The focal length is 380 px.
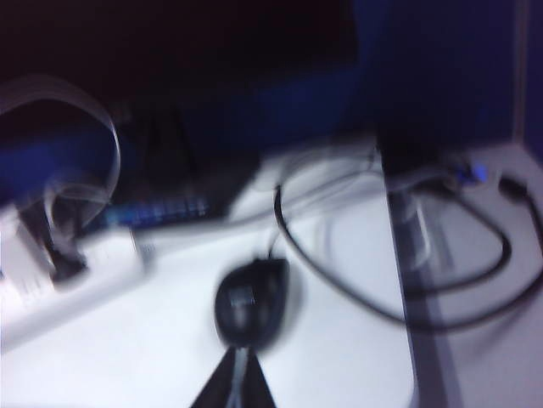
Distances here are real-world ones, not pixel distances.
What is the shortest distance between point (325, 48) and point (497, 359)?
0.333 meters

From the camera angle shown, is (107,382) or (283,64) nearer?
(107,382)

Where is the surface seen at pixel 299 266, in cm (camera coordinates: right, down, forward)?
(2.2, 6.2, 37.4)

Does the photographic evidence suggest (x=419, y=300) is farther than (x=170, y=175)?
No

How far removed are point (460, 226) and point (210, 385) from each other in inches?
16.92

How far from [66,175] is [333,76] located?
536 millimetres

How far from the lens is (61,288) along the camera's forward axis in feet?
1.395

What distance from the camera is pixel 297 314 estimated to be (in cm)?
32.1

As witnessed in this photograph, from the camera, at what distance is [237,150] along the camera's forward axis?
2.146ft

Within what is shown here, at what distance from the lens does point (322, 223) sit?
0.433 m

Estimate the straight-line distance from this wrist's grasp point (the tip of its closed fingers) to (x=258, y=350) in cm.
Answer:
21.1

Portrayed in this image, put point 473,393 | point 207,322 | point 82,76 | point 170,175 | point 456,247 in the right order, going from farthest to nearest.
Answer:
point 170,175
point 82,76
point 456,247
point 207,322
point 473,393

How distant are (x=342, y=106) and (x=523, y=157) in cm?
26.0

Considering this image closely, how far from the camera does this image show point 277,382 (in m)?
0.272

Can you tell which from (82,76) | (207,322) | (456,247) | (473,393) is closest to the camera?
(473,393)

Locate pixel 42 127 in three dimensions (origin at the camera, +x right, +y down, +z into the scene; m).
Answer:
(-0.329, -0.105, 0.546)

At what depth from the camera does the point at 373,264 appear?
0.346 meters

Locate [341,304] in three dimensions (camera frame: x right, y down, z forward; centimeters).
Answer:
(5.3, 8.3, 31.5)

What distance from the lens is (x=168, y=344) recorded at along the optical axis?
0.338 metres

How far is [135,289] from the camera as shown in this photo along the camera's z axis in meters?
0.426

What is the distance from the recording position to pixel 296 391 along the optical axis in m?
0.262

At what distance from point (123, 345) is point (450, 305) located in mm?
302

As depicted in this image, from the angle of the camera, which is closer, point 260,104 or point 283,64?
point 283,64

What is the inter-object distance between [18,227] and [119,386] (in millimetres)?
213

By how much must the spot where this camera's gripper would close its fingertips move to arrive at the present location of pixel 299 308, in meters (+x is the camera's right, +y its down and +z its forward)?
(0.028, 0.052, 0.230)

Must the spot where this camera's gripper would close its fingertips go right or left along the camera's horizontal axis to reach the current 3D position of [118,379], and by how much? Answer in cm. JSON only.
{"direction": "left", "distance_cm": 12.1}

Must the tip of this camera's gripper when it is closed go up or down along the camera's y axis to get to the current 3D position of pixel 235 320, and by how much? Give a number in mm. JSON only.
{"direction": "down", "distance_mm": 54}
